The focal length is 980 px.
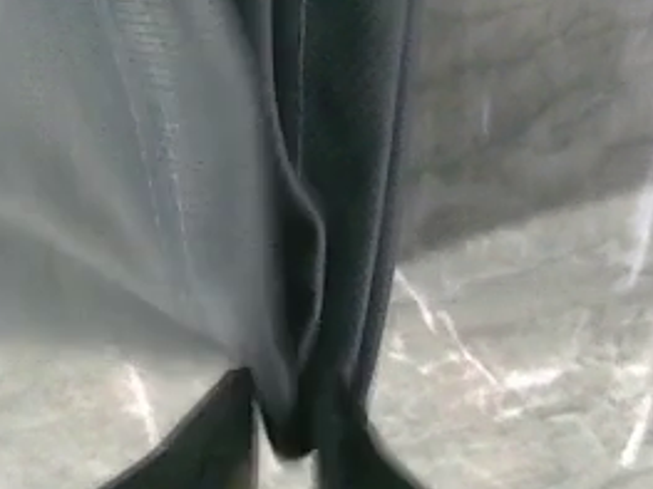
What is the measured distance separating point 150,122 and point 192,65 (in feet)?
0.047

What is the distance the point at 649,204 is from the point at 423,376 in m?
0.057

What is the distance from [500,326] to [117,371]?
7.5 cm

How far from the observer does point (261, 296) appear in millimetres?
139

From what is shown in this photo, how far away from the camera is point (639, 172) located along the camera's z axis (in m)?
0.143

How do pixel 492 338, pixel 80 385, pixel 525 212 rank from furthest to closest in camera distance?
pixel 80 385 > pixel 492 338 > pixel 525 212

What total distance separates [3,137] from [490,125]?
71mm

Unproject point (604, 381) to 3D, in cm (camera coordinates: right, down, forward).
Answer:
(5.1, 2.5, 18.0)

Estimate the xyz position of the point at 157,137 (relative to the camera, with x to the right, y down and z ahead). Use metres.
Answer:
(-0.023, -0.014, 0.133)

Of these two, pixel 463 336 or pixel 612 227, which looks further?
pixel 463 336

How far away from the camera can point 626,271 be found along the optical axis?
0.521 ft

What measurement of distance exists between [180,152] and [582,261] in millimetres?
68

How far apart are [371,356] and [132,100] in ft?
0.206

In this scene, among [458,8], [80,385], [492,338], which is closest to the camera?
[458,8]

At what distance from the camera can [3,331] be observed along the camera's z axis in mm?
183

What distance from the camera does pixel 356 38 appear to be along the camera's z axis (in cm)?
12.5

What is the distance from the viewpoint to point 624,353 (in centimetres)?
17.4

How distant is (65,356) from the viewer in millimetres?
189

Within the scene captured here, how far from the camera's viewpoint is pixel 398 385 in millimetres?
187

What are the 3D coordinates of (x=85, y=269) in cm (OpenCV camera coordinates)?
(-4.1, 0.4, 16.5)

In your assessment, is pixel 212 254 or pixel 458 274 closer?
pixel 212 254

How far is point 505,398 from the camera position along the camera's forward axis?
0.612 ft
